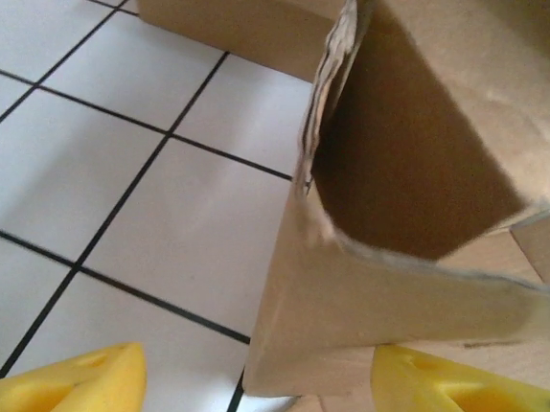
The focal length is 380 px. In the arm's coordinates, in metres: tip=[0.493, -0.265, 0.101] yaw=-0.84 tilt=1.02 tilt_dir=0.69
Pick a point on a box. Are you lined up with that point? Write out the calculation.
Box: pixel (430, 147)
Spot straight below the gripper: (245, 407)
Gap right in the picture ≈ 0.026 m
Gap up in the picture ≈ 0.025 m
Picture right, in the arm's axes = (cos(yaw), sin(yaw)) = (cos(-0.84), sin(-0.84)) = (0.667, -0.745)
Picture up, in the arm's axes = (-sin(yaw), cos(yaw)) = (0.745, 0.667)
Move = gap right × picture right + gap up × picture up = 0.026 × (0.667, -0.745) + 0.025 × (0.745, 0.667) = (0.036, -0.003) m
Target = tip + move = (0.493, -0.265) + (0.036, -0.003) = (0.529, -0.268) m
Distance to move = √(0.036² + (-0.003)²) = 0.036 m
Lined up (within 0.02 m)? 0.036 ≥ 0.02, so no
